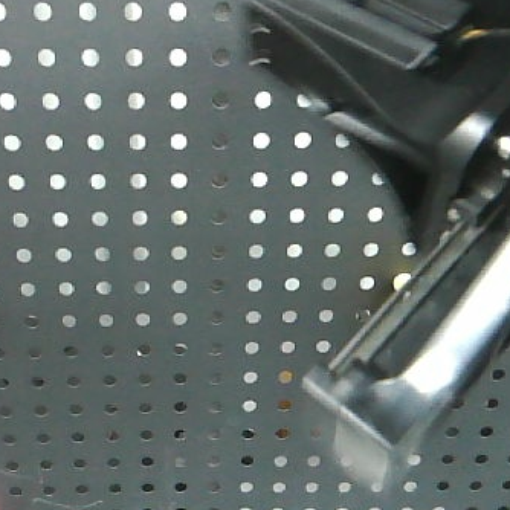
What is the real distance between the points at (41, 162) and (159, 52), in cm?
6.2
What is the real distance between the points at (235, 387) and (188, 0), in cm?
16.6
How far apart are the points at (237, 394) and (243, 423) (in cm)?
1.6
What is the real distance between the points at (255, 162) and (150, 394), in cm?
11.7
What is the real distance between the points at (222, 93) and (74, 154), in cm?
6.1
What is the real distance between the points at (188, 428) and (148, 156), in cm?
13.1
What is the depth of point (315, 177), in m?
0.294
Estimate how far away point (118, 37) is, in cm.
27.1
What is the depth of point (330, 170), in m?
0.292
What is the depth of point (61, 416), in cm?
34.3
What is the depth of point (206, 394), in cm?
34.1
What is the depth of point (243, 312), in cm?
32.1
